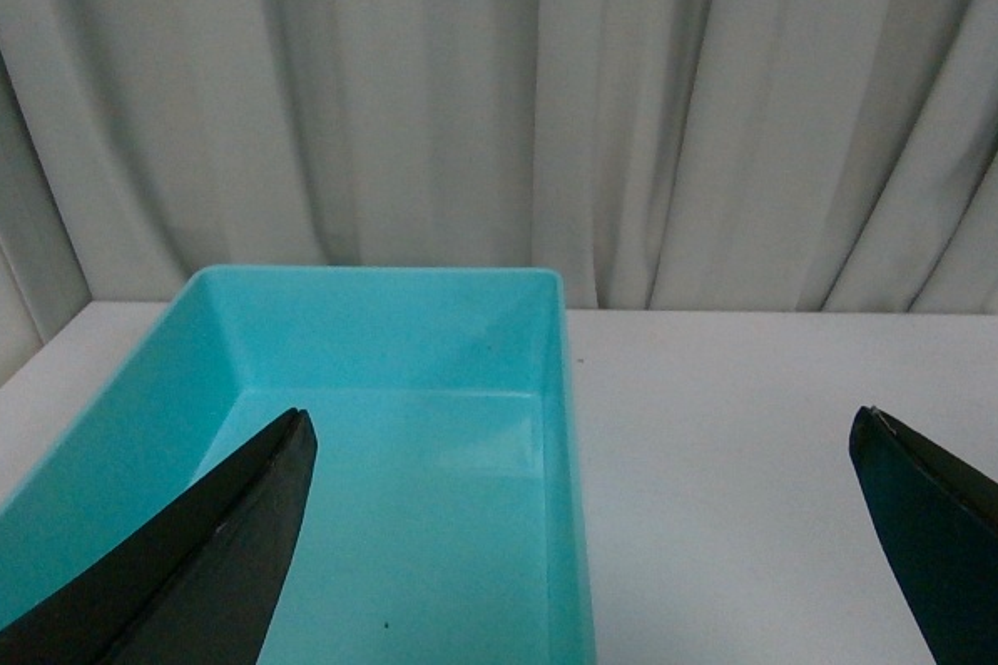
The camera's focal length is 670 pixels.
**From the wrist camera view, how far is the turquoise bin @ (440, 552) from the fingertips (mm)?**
~303 millimetres

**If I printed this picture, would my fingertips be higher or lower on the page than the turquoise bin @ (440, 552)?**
higher

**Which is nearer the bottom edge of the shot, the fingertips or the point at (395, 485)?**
the point at (395, 485)

